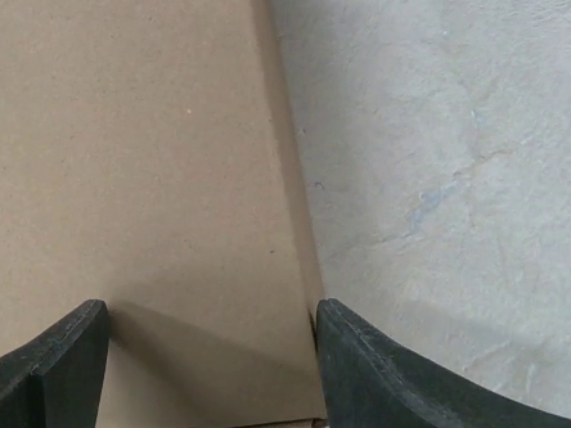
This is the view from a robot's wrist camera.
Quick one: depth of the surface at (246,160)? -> 0.142 meters
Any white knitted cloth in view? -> nope
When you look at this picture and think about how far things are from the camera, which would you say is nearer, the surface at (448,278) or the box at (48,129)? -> the box at (48,129)
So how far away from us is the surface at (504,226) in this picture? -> 0.184 meters
